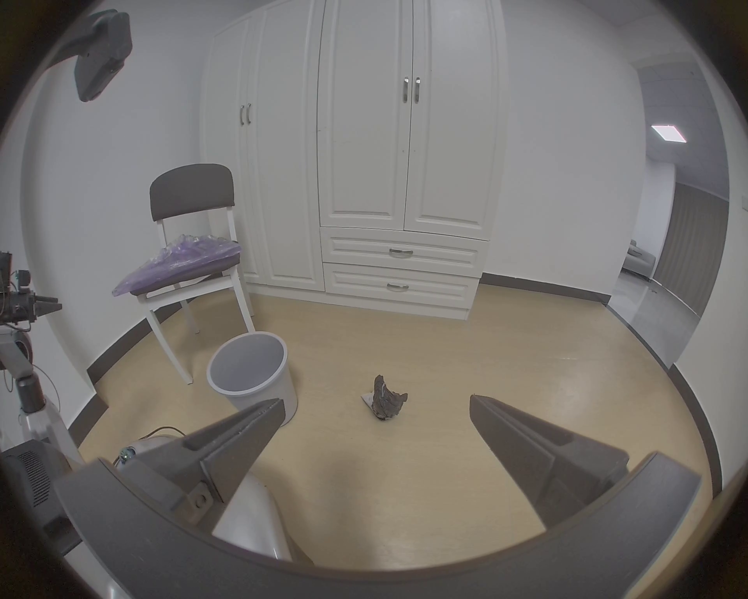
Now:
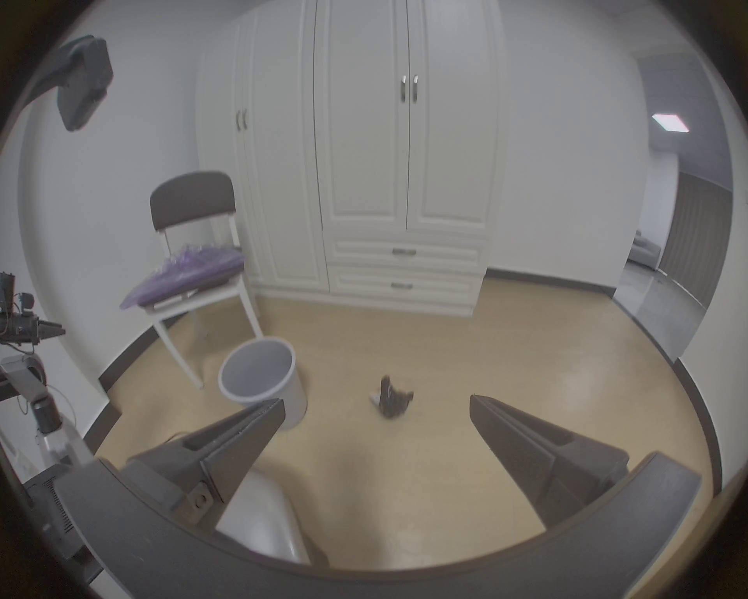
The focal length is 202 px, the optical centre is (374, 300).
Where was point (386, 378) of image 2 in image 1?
[379, 378]
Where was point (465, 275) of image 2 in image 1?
[461, 277]
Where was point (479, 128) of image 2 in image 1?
[478, 132]
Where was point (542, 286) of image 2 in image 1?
[538, 292]
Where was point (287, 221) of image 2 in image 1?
[285, 218]
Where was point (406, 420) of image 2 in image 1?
[399, 422]
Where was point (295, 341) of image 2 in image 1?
[288, 339]
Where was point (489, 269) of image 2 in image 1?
[484, 274]
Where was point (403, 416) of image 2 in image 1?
[396, 417]
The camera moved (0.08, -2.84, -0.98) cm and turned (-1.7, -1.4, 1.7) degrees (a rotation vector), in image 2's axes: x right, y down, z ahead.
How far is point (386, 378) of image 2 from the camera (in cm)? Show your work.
Match in image 1: (379, 378)
Lens distortion: small
Corrected for the turn = (379, 378) rotated by (1.7, 1.4, -1.7) degrees = (386, 371)
Parallax in y = 371 - 378 = -7 px, too small to triangulate
Estimated depth ~ 55.9 cm
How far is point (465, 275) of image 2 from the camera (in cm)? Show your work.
Match in image 1: (461, 277)
Lens distortion: small
Corrected for the turn = (461, 277) rotated by (1.7, 1.4, -1.7) degrees = (466, 268)
Parallax in y = 268 - 275 = -7 px, too small to triangulate
Estimated depth ~ 92.1 cm
